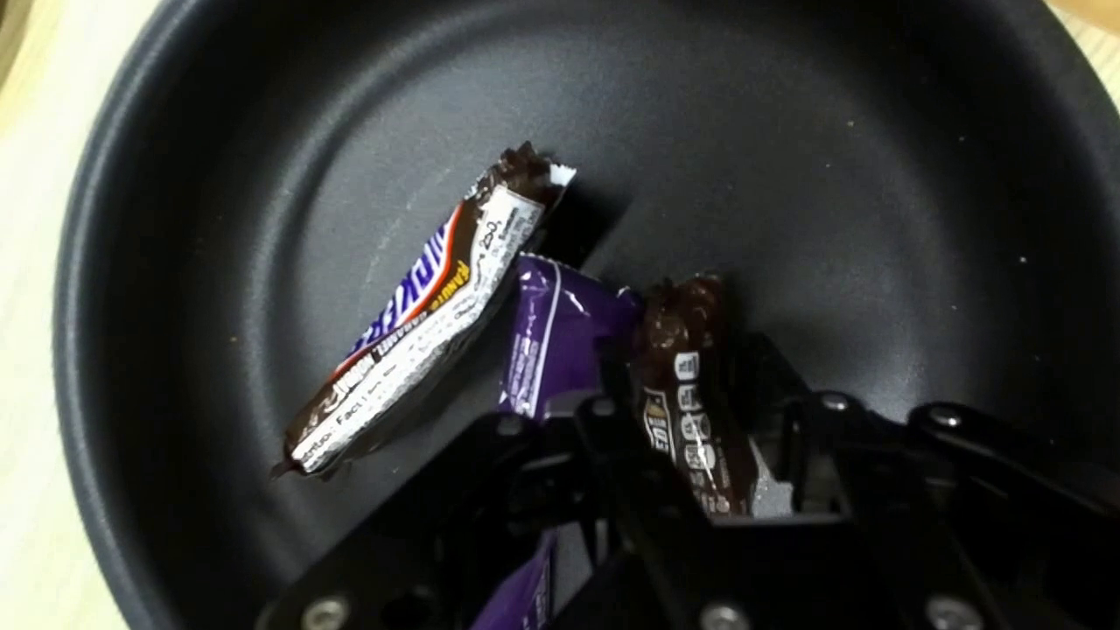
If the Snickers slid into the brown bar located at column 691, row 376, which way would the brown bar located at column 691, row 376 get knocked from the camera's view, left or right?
right
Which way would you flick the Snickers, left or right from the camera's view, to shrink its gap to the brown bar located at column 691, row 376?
right
